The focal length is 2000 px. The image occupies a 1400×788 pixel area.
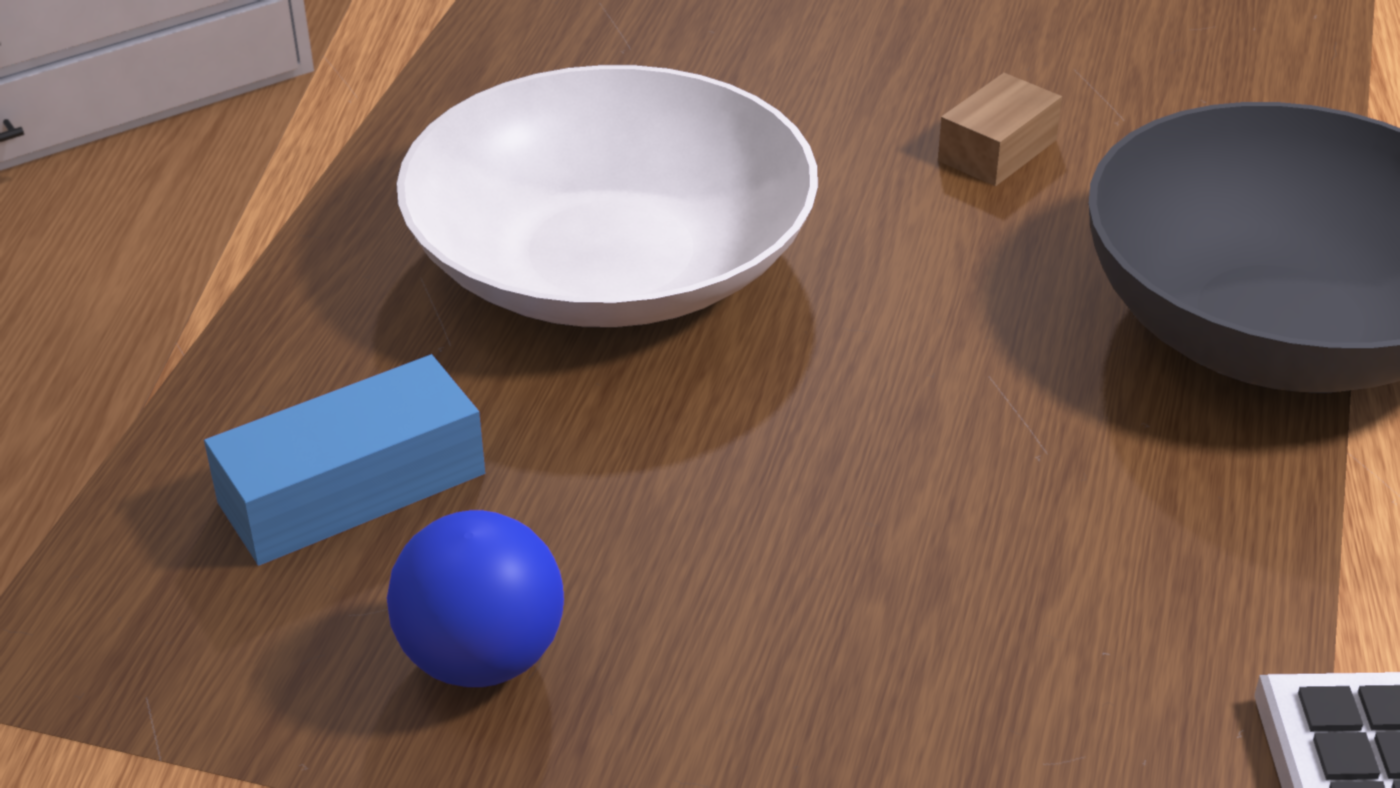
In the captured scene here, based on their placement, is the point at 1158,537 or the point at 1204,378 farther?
the point at 1204,378

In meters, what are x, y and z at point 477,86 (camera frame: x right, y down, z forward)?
(-0.105, -0.144, 0.941)

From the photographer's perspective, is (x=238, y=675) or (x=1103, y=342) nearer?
(x=238, y=675)

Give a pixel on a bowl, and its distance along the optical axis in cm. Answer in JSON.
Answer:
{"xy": [1259, 241], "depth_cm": 83.3}

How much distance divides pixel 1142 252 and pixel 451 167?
0.948 feet

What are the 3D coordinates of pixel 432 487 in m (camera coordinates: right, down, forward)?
(-0.097, 0.034, 0.725)

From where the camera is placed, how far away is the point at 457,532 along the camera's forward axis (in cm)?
63.1

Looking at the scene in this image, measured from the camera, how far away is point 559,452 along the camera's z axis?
0.745 metres

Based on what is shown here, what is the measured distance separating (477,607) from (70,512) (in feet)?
0.619

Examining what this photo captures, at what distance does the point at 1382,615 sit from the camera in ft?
2.231

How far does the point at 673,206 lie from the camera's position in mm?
858

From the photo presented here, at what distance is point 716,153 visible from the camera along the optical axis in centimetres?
86.5

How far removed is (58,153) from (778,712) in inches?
79.34

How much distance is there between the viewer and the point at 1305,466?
73.7 centimetres

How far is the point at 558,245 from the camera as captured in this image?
83.7cm

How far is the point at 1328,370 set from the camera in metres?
0.717

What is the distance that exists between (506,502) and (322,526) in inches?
2.60
